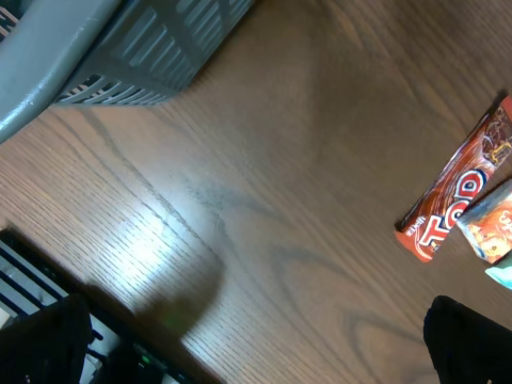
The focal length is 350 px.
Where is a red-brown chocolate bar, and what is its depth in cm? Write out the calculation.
Pixel: (499, 132)
Opposite edges: (447, 164), (480, 190)
Size in pixels = sqrt((480 - 447)^2 + (190 - 164)^2) = 42 px
Actual size ≈ 4.0 cm
Depth = focal length * actual size / size in pixels = 350 * 4.0 / 42 = 33.3 cm
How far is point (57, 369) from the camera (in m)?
0.083
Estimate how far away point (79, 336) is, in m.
0.091
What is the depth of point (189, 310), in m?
0.381
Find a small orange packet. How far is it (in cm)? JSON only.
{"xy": [499, 223], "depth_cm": 33.4}
